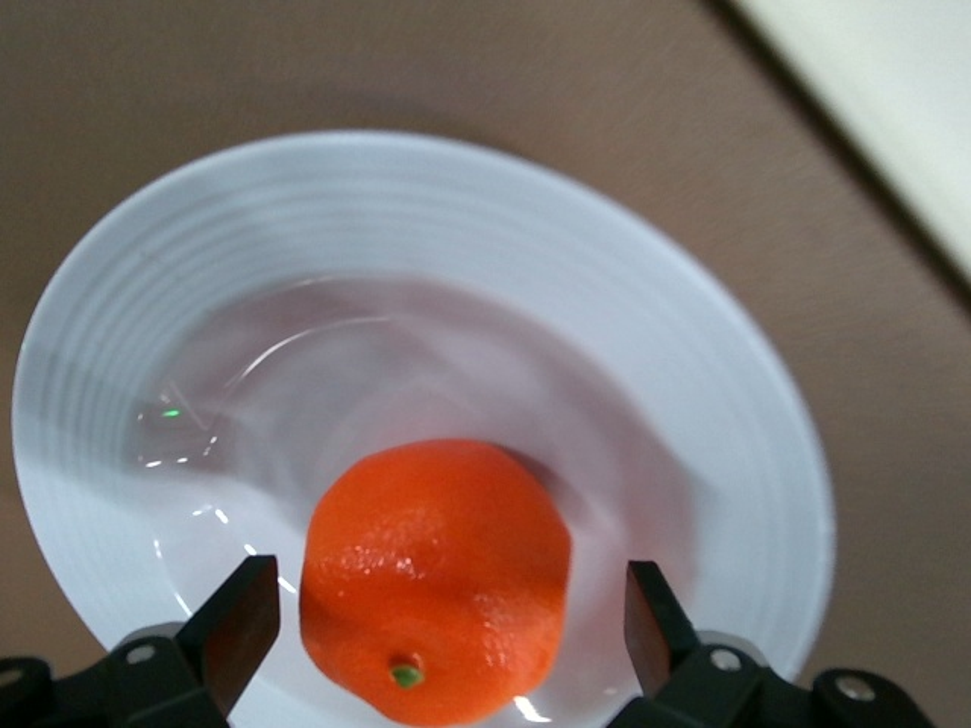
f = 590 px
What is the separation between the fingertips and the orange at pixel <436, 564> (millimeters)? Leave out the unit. 38
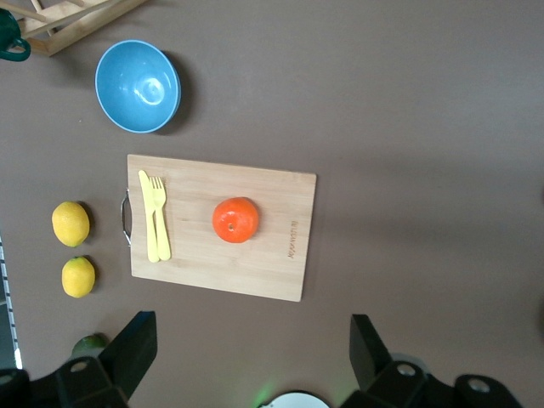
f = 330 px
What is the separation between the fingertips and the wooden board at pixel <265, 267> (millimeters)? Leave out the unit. 440
